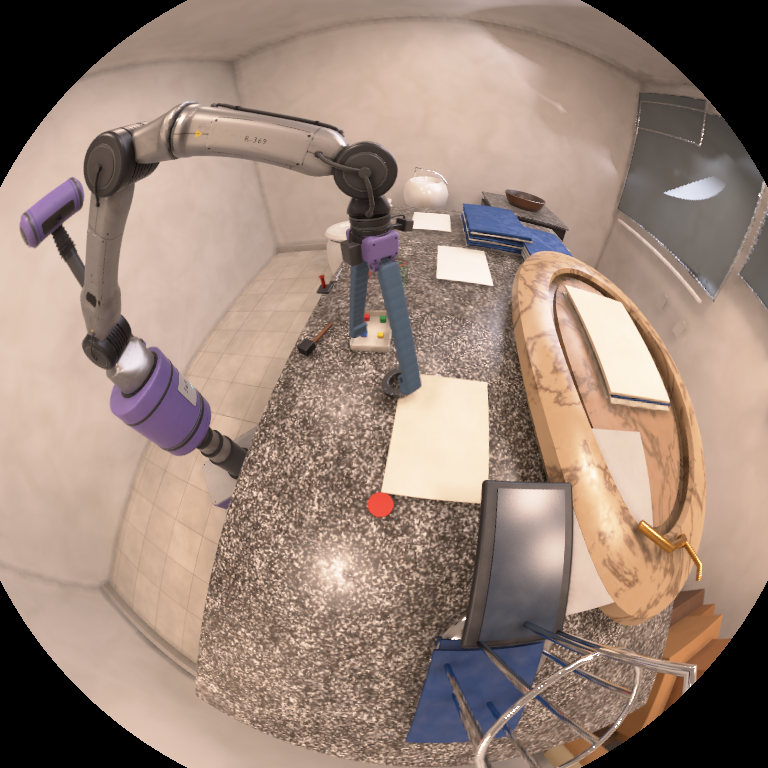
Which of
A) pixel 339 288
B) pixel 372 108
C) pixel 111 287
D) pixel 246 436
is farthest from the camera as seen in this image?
pixel 372 108

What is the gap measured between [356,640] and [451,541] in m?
0.33

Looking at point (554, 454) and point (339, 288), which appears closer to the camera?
point (554, 454)

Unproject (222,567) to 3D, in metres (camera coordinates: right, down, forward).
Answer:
(-0.427, 0.485, 0.472)

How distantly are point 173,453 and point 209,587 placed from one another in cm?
56.2

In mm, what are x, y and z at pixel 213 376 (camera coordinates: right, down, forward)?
(-1517, -67, 1971)

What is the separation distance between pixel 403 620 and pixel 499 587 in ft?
0.80

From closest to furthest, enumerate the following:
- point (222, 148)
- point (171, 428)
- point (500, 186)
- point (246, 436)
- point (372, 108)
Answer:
1. point (222, 148)
2. point (171, 428)
3. point (246, 436)
4. point (372, 108)
5. point (500, 186)

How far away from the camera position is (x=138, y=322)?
1.41 m

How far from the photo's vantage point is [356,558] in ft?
1.66

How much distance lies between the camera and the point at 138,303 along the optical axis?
1366 mm

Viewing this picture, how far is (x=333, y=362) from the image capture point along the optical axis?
839 millimetres

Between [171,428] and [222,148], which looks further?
[171,428]

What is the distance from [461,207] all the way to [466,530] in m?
3.11

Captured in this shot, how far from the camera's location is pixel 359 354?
85.2 cm

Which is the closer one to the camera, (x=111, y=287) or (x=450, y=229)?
(x=111, y=287)

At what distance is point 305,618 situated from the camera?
1.353 feet

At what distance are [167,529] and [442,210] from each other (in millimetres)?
3184

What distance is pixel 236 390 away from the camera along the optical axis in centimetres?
186.8

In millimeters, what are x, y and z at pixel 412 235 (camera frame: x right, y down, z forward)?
(172, -895, 1387)

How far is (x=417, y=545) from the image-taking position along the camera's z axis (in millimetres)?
517

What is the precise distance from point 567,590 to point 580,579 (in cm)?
5.0

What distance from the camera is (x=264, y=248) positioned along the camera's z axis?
2940 millimetres
